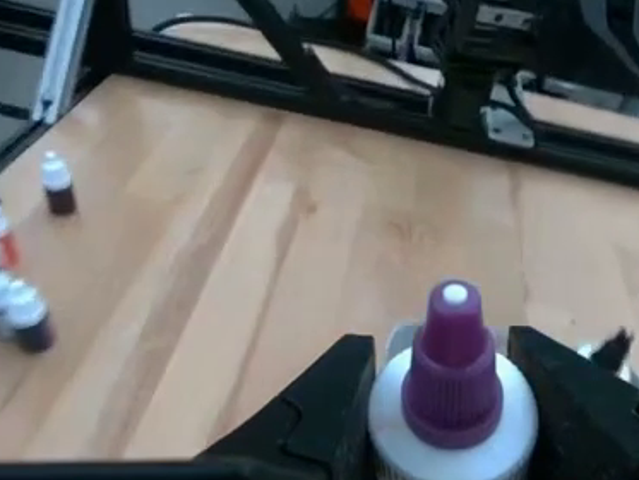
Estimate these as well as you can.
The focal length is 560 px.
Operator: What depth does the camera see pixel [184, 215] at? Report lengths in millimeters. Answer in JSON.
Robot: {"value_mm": 446}
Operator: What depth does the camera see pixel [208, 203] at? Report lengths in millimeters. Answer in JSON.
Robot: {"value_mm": 460}
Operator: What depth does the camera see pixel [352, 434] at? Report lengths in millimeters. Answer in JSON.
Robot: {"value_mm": 72}
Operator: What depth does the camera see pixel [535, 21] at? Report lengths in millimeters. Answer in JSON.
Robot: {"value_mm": 347}
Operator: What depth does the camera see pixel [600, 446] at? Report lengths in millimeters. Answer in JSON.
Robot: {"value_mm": 62}
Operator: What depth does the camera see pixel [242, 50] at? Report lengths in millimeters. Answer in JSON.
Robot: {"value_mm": 635}
